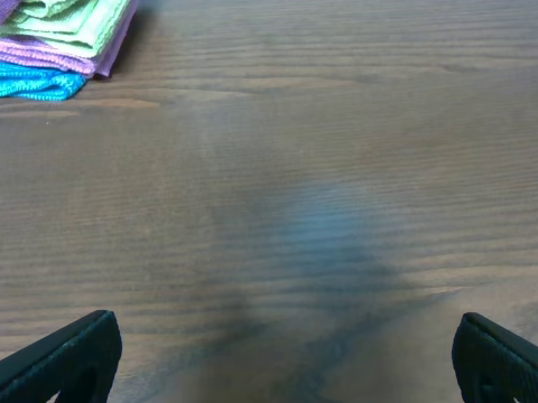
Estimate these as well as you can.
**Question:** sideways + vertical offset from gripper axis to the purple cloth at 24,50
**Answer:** Left 0.192 m and up 0.056 m.

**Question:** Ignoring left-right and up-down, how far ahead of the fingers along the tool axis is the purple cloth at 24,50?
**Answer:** 0.217 m.

